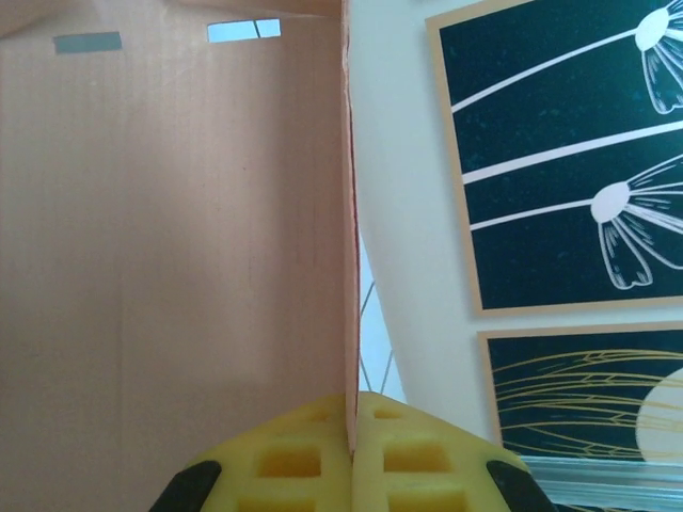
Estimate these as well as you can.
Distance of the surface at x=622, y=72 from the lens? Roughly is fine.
360 millimetres
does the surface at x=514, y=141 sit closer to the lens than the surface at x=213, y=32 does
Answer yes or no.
No
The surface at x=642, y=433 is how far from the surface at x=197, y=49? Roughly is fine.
650 millimetres
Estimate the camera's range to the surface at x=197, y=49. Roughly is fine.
118 millimetres
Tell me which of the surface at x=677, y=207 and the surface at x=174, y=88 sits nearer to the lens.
The surface at x=174, y=88
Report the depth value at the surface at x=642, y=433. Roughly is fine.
527 millimetres
